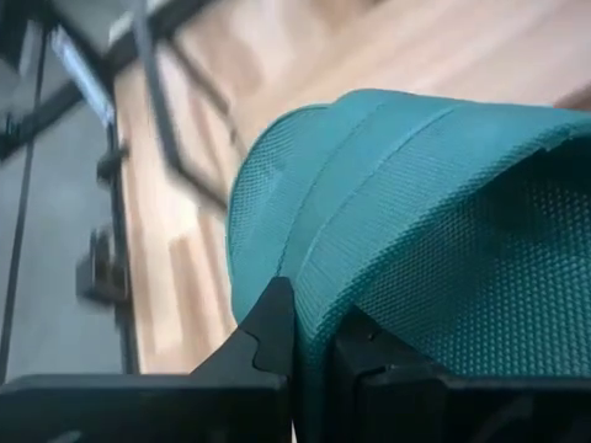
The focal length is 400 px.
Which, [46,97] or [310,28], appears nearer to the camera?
[310,28]

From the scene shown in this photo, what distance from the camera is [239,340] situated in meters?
0.069

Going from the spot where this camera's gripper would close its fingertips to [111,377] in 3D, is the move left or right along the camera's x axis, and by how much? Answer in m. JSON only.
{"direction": "left", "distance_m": 0.017}

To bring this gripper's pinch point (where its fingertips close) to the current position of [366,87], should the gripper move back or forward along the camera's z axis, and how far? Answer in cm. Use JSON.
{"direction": "forward", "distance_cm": 24.2}

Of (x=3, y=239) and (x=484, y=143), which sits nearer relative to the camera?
(x=484, y=143)

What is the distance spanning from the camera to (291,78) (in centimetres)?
40.0

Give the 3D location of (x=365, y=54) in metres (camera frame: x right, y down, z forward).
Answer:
(0.062, -0.152, 0.371)

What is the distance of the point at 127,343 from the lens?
390 mm

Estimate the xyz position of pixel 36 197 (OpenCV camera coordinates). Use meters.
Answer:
(-1.513, -0.141, 2.191)

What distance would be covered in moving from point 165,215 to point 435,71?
31.0cm

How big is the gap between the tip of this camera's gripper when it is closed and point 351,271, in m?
0.038

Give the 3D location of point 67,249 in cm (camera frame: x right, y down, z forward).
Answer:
(-111.2, 13.5, 184.2)

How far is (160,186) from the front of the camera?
481mm

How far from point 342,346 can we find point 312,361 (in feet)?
0.033

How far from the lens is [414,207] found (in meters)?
0.073

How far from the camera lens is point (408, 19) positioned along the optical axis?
36.8cm

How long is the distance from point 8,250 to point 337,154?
8.373ft

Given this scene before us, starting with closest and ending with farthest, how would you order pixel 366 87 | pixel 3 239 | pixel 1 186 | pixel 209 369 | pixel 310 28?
pixel 209 369 < pixel 366 87 < pixel 310 28 < pixel 3 239 < pixel 1 186

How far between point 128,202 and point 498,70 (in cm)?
41.7

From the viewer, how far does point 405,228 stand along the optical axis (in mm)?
72

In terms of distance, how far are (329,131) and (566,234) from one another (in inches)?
2.86

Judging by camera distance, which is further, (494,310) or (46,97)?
(46,97)

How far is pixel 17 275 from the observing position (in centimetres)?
192.4

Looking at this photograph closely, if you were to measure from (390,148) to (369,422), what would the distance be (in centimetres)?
5.3

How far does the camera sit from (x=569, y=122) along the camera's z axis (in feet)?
0.262

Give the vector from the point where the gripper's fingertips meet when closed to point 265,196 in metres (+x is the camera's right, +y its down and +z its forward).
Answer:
(-0.009, -0.026, 0.009)

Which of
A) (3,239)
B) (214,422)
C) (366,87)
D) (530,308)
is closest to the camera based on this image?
(214,422)
